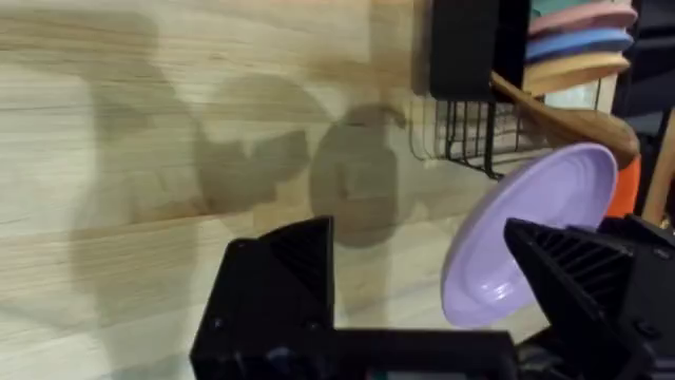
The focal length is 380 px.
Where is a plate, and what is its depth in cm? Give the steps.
Location: (556, 193)
Edges: (448, 319), (597, 145)
Size in the image = √((597 − 448)² + (319 − 145)²) = 229 px
Real size ≈ 16.8 cm
Depth = focal length × real size ÷ size in the image = 380 × 16.8 ÷ 229 = 27.9 cm
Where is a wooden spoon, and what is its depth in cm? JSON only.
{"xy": [571, 126], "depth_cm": 38.7}
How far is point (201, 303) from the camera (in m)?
0.392
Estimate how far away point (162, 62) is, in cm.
32.9
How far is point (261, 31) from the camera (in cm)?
37.4
